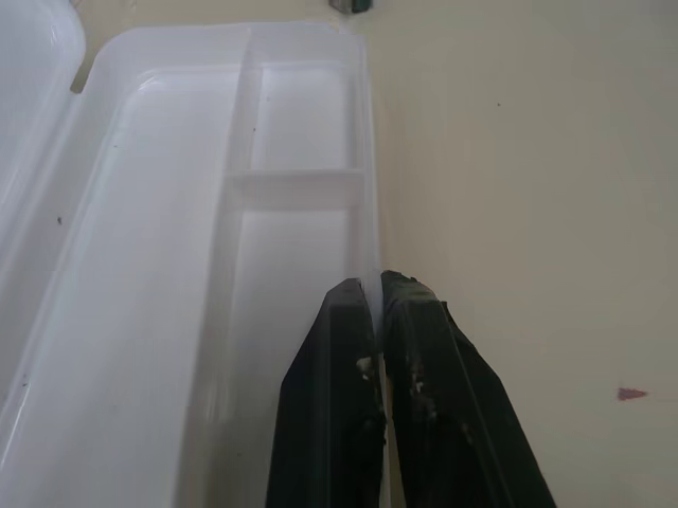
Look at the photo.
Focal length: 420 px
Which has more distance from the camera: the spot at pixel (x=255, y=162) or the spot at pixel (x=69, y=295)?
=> the spot at pixel (x=255, y=162)
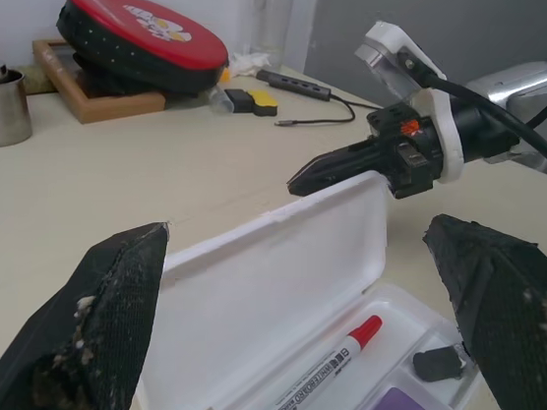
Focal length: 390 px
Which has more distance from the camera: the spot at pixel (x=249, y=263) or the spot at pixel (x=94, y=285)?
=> the spot at pixel (x=249, y=263)
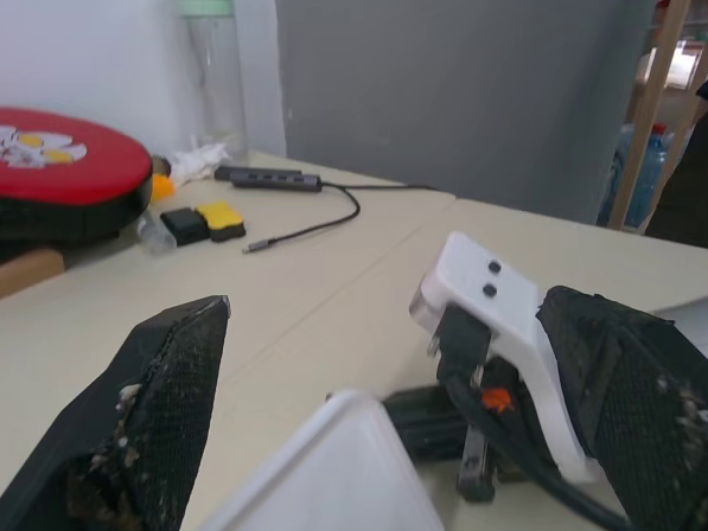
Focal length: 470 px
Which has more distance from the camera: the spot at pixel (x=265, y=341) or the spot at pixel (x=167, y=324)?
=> the spot at pixel (x=265, y=341)
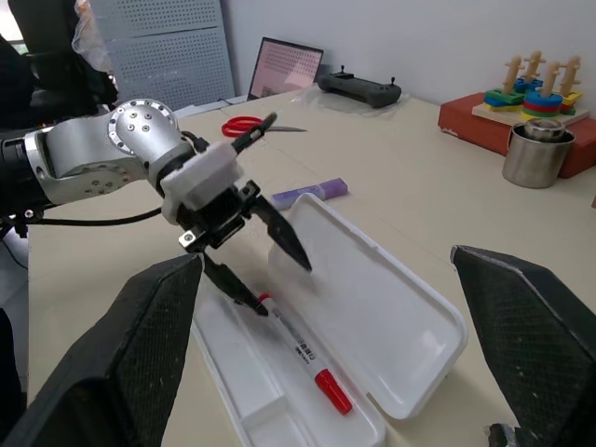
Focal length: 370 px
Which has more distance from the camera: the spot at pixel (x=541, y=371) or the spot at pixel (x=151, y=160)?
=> the spot at pixel (x=151, y=160)
